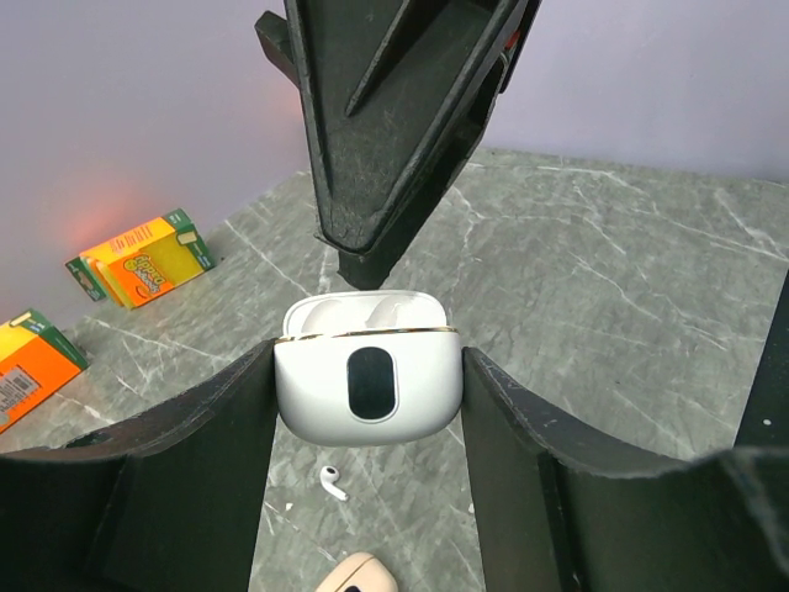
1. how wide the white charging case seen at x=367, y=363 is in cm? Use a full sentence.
From the image, the width of the white charging case seen at x=367, y=363 is estimated at 5.1 cm.
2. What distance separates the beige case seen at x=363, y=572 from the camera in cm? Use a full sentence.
In this image, the depth of the beige case seen at x=363, y=572 is roughly 30.6 cm.
